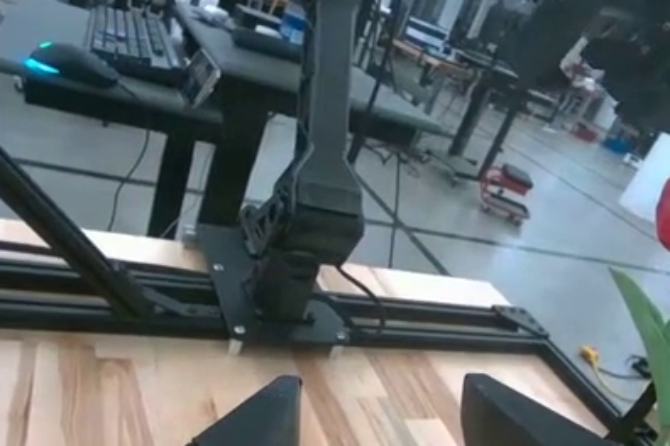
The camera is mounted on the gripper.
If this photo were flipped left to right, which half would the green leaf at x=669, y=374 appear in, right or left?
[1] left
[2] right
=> [1]
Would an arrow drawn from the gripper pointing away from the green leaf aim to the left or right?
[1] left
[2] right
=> [1]
